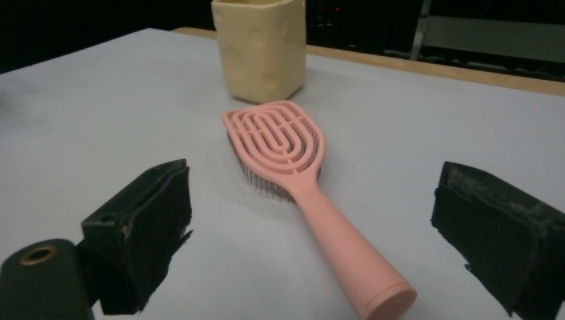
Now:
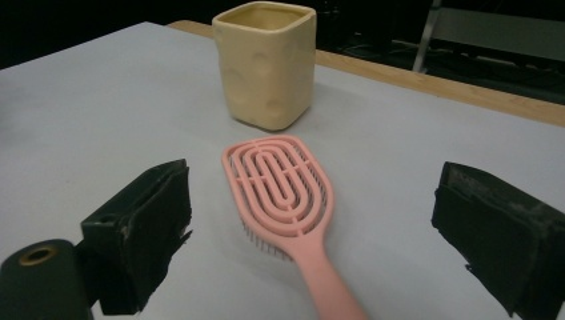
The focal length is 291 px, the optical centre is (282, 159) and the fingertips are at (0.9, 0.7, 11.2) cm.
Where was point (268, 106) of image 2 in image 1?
[264, 79]
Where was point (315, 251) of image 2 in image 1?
[308, 184]
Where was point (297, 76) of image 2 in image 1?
[290, 52]
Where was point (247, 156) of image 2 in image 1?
[246, 117]
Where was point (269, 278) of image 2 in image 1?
[269, 215]
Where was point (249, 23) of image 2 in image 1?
[244, 2]
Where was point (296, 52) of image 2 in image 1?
[288, 28]
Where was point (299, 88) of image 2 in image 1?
[292, 64]
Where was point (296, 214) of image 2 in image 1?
[291, 156]
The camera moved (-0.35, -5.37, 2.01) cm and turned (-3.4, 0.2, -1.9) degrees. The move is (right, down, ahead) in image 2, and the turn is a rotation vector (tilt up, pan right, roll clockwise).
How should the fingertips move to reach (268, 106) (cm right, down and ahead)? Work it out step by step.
In image 1: (264, 79)
Lens distortion: small
Without the rotation = (264, 79) rotated by (3.4, -0.2, 1.9) degrees = (266, 59)
Disparity in y = 59 - 106 = -47 px
Pixels from centre = 59 - 159 = -100 px
Depth = (focal length * move down - pixels from centre * move ahead) / disparity = (291 * (-5.37) - (-100) * 2.01) / (-47) = (-1562.67 - (-201)) / (-47) = -1361.67 / (-47) = 29.0 cm
Right of the camera = (x - centre x) * depth / focal length = (268 - 282) * 29.0 / 291 = -1.4 cm
Down from the camera = (y - centre y) * depth / focal length = (106 - 159) * 29.0 / 291 = -5.3 cm
Offset = (right, down, depth) - fingertips = (-1.4, -5.3, 29.0) - (0.9, 0.7, 11.2) = (-2.3, -6.0, 17.8) cm
Between the fingers? no
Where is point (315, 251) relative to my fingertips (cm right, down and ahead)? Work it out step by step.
In image 1: (308, 184)
Lens distortion: small
Without the rotation = (308, 184) rotated by (3.4, -0.2, 1.9) degrees = (306, 167)
Disparity in y = 167 - 251 = -84 px
Pixels from centre = 167 - 159 = 8 px
Depth = (focal length * move down - pixels from centre * move ahead) / disparity = (291 * (-5.37) - 8 * 2.01) / (-84) = (-1562.67 - 16.08) / (-84) = -1578.75 / (-84) = 18.8 cm
Right of the camera = (x - centre x) * depth / focal length = (315 - 282) * 18.8 / 291 = 2.1 cm
Down from the camera = (y - centre y) * depth / focal length = (251 - 159) * 18.8 / 291 = 5.9 cm
Offset = (right, down, depth) - fingertips = (2.1, 5.9, 18.8) - (0.9, 0.7, 11.2) = (1.2, 5.2, 7.6) cm
Between the fingers? no
